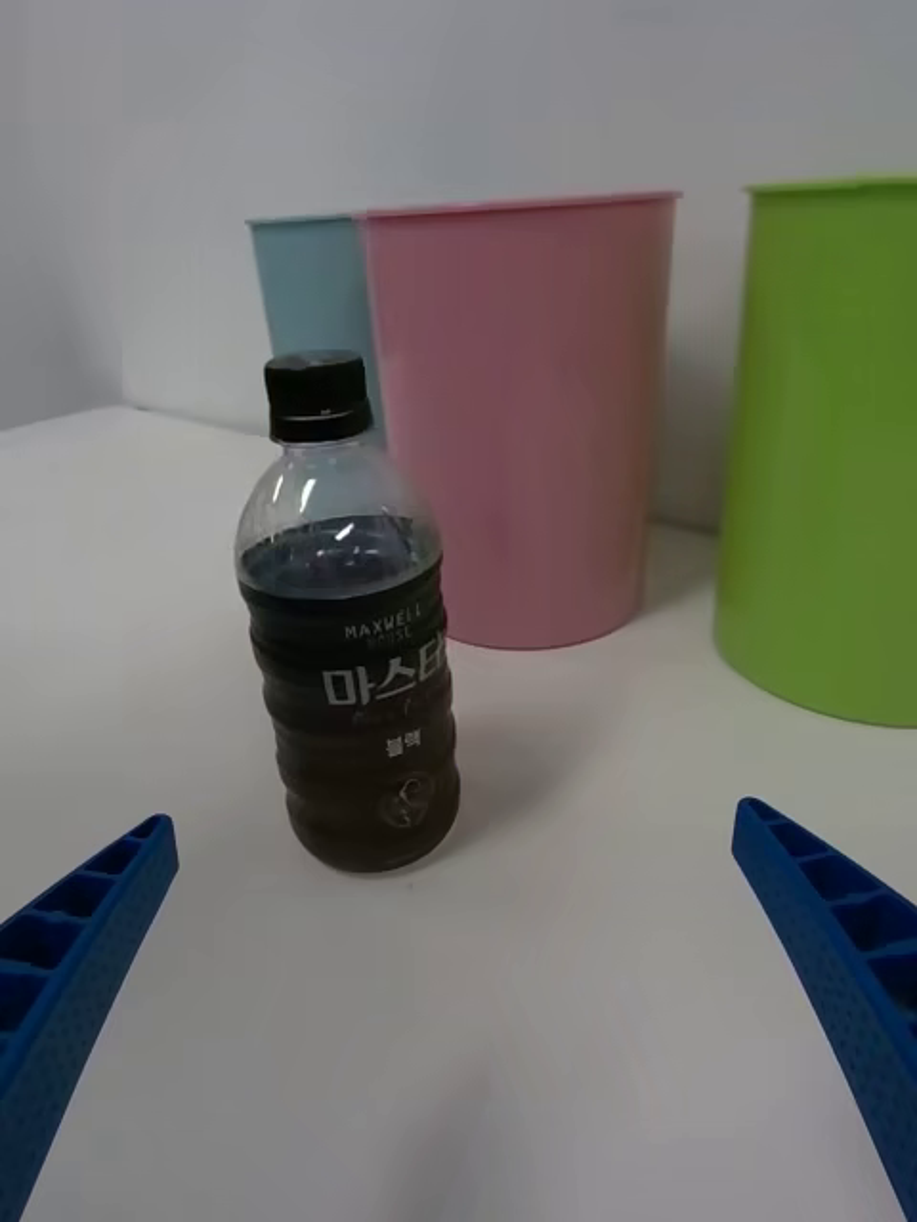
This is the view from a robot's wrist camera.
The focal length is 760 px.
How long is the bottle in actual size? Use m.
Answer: 0.183 metres
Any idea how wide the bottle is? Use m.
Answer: 0.064 metres
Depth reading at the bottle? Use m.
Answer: 0.230 metres
